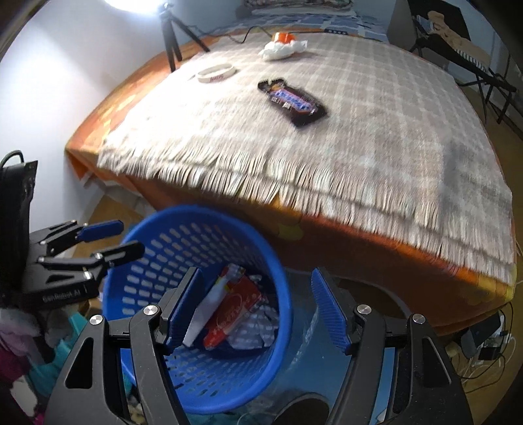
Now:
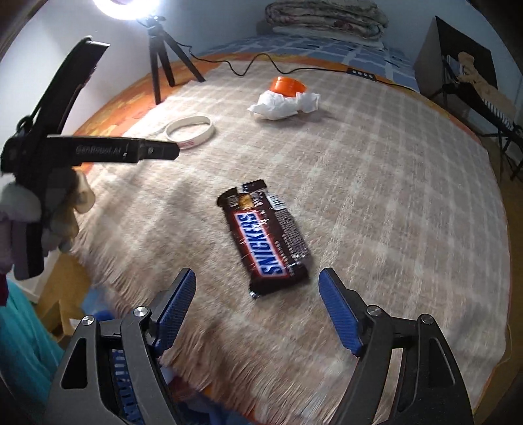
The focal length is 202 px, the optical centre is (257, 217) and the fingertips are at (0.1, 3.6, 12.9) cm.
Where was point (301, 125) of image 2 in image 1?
[298, 59]
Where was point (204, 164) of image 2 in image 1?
[237, 82]
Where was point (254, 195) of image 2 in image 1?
[279, 84]
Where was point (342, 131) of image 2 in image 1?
[327, 60]
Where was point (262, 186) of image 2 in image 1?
[283, 81]
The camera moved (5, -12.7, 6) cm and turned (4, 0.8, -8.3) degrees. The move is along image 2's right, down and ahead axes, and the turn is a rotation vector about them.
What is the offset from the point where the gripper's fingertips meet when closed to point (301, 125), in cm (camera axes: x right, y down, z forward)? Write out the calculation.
In image 1: (298, 59)
Lens distortion: too large to triangulate
Depth ≈ 22.3 cm
Right of the camera ≈ 5.4 cm
Down from the camera ≈ -11.2 cm
From the fingertips = (right, down, depth) - fingertips = (5.4, -11.2, 22.3) - (0.1, 3.6, 12.9) = (5.3, -14.8, 9.4) cm
Is that point where the fingertips would close? no
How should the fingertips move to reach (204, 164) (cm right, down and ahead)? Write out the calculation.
In image 1: (237, 82)
Lens distortion: too large to triangulate
Depth ≈ 20.5 cm
Right of the camera ≈ -5.7 cm
Down from the camera ≈ -5.6 cm
From the fingertips = (right, down, depth) - fingertips = (-5.7, -5.6, 20.5) - (0.1, 3.6, 12.9) = (-5.8, -9.2, 7.6) cm
Is that point where the fingertips would close? no
